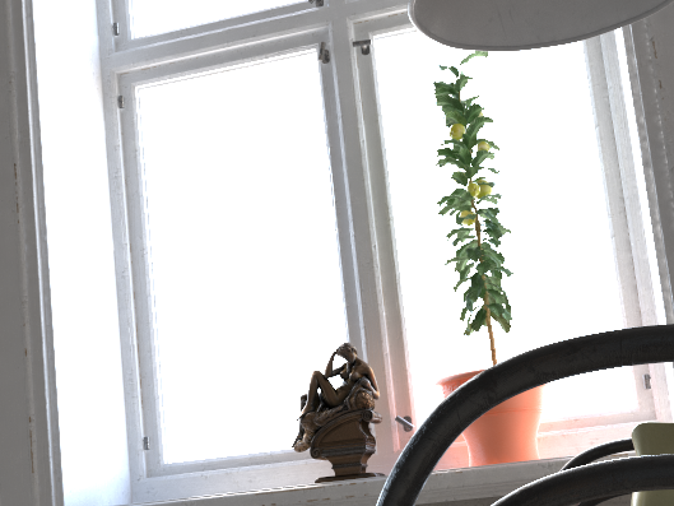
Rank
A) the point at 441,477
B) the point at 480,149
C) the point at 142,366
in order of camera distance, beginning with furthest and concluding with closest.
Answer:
the point at 142,366 > the point at 480,149 > the point at 441,477

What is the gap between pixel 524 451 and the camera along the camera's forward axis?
248cm

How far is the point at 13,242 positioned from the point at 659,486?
215 cm

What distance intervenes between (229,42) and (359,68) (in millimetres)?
362

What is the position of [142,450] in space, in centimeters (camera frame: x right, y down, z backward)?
(-51, 51, -288)

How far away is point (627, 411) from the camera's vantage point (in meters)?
2.63

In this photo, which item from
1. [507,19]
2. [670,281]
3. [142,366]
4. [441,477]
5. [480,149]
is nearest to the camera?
[507,19]

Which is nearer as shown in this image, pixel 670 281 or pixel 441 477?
pixel 670 281

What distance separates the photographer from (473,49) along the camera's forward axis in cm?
163

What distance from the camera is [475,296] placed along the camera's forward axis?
2594mm

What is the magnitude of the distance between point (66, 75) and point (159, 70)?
296 millimetres

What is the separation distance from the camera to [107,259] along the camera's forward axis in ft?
9.70

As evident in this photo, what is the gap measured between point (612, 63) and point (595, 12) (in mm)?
1189

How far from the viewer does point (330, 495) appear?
252 centimetres

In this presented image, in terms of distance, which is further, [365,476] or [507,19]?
[365,476]

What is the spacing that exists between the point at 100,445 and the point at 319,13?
4.09 feet

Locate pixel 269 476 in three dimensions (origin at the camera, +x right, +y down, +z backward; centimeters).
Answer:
(-17, 56, -278)

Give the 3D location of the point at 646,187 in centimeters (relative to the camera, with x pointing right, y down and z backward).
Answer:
(63, -13, -232)

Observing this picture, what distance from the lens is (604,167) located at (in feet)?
9.04

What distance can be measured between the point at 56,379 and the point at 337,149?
0.93 meters

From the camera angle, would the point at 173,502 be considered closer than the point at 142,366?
Yes

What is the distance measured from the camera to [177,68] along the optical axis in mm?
3100

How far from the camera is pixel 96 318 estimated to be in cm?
283
